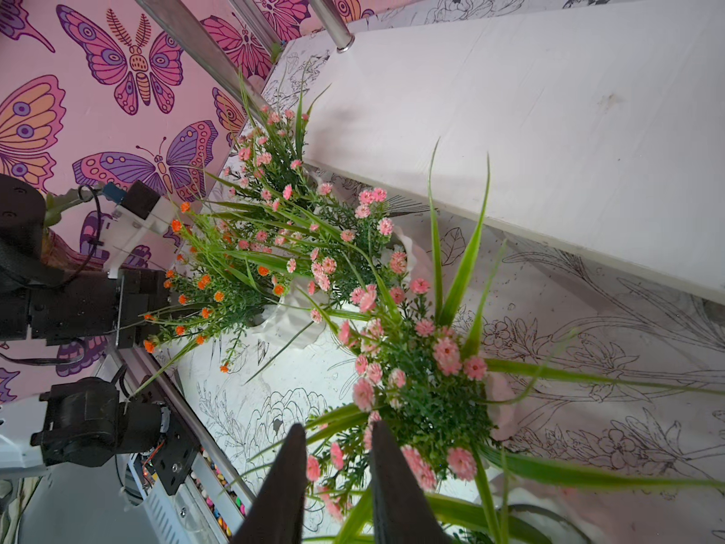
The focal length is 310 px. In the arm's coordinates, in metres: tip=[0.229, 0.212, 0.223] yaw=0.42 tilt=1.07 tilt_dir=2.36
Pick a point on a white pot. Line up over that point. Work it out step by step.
White pot: at (285, 320)
Where the gripper would land: (407, 442)
Offset right in the picture ≈ -0.162 m
Offset up in the picture ≈ 0.108 m
Picture right, in the arm's axes = (cos(yaw), sin(yaw)) = (cos(0.42), sin(0.42)) = (0.913, 0.408)
Picture up, in the arm's axes = (-sin(yaw), cos(yaw)) = (-0.408, 0.913)
Move = offset right × picture right + offset up × picture up = -0.162 × (0.913, 0.408) + 0.108 × (-0.408, 0.913) = (-0.192, 0.033) m
Target = tip + move = (0.229, 0.212) + (-0.192, 0.033) = (0.037, 0.245) m
Distance to move = √((-0.192)² + 0.033²) = 0.195 m
Lined up to begin with (within 0.02 m)? 0.195 ≥ 0.02, so no
